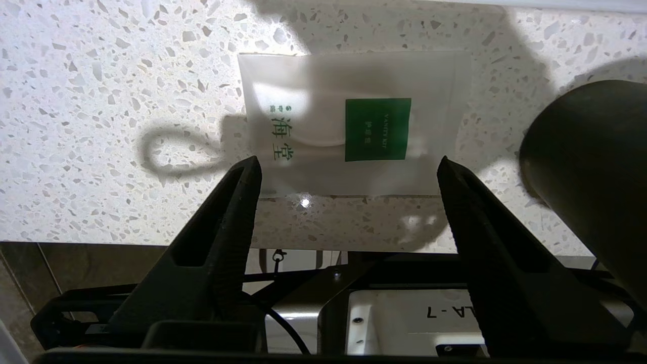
[INFO] distance from camera to the counter located at x=101, y=101 (mm): 147
[INFO] closest to lens, pixel x=142, y=117 or pixel x=17, y=337: pixel x=142, y=117
[INFO] depth reading for pixel x=17, y=306 (mm): 572
[INFO] camera-to-square white sachet located at x=353, y=124 distance (mm): 149
